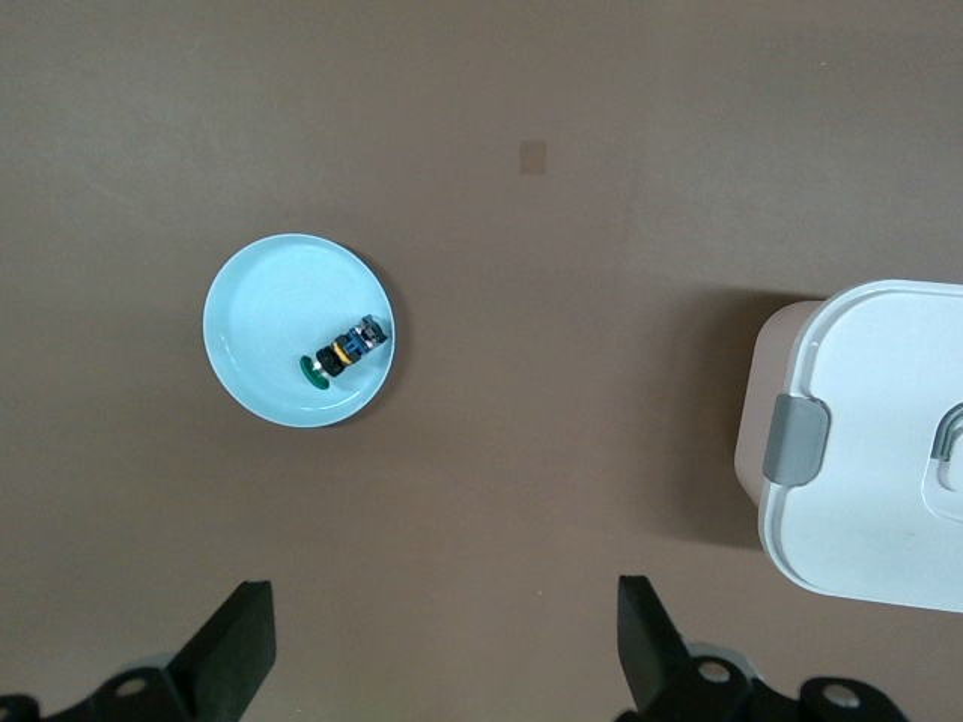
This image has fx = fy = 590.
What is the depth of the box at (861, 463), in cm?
43.4
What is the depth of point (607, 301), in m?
0.551
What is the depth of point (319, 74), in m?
0.528
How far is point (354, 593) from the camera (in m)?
0.617
